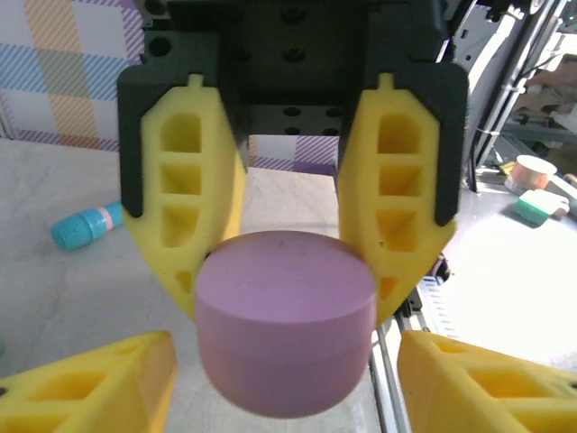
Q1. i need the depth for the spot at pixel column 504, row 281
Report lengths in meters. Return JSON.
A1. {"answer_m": 0.540}

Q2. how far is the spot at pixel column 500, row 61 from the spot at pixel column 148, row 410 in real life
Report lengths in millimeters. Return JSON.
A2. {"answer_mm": 776}

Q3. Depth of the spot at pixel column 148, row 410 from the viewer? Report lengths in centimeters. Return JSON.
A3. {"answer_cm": 7.5}

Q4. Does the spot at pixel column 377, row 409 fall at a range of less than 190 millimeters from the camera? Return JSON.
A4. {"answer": false}

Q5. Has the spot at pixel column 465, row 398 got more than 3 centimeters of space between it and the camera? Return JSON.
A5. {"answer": true}

